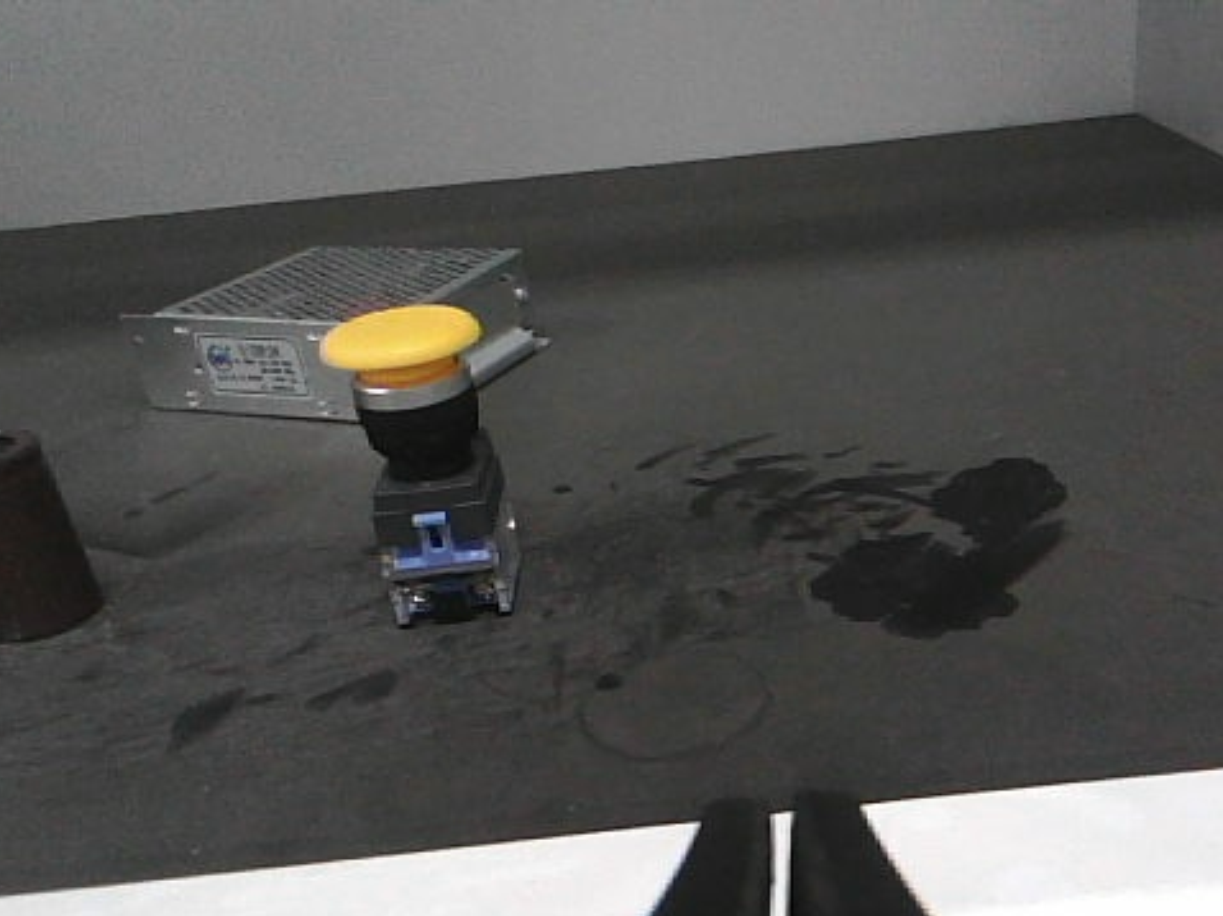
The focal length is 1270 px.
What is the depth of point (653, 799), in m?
0.263
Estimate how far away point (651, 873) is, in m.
0.209
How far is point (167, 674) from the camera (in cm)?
32.7
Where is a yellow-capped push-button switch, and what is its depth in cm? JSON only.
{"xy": [405, 346], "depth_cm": 30.3}
